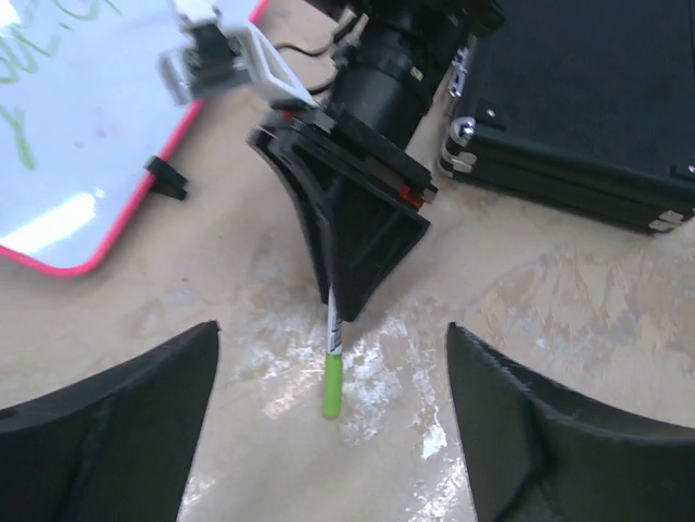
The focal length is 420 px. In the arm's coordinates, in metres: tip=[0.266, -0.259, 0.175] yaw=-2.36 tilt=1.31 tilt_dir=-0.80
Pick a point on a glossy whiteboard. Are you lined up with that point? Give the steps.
Glossy whiteboard: pixel (88, 109)
Spot straight below the gripper: (333, 402)
Offset right in the picture ~ -0.182 m
Offset up in the picture ~ 0.195 m
Picture right, in the arm's axes = (cos(yaw), sin(yaw)) = (cos(-2.36), sin(-2.36)) = (-0.710, -0.704)
Picture up, in the arm's axes = (-sin(yaw), cos(yaw)) = (0.704, -0.710)
Move = offset right * picture right + offset up * picture up = -0.182 * (-0.710, -0.704) + 0.195 * (0.704, -0.710) = (0.266, -0.010) m
New position = tip + move = (0.266, -0.259) + (0.266, -0.010) = (0.532, -0.269) m
Length of the move = sqrt(0.266**2 + (-0.010)**2) = 0.266 m
Lined up (within 0.02 m)? 0.266 >= 0.02, so no
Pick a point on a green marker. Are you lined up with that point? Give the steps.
Green marker: pixel (333, 347)
Spot straight below the gripper: (333, 402)
Offset right in the picture ~ 0.000 m
Offset up in the picture ~ 0.034 m
Picture right, in the arm's axes = (cos(yaw), sin(yaw)) = (cos(-2.36), sin(-2.36)) = (-0.710, -0.704)
Picture up, in the arm's axes = (-sin(yaw), cos(yaw)) = (0.704, -0.710)
Move = offset right * picture right + offset up * picture up = 0.000 * (-0.710, -0.704) + 0.034 * (0.704, -0.710) = (0.024, -0.024) m
New position = tip + move = (0.266, -0.259) + (0.024, -0.024) = (0.290, -0.283) m
Length of the move = sqrt(0.024**2 + (-0.024)**2) = 0.034 m
Lined up (within 0.02 m)? 0.034 >= 0.02, so no
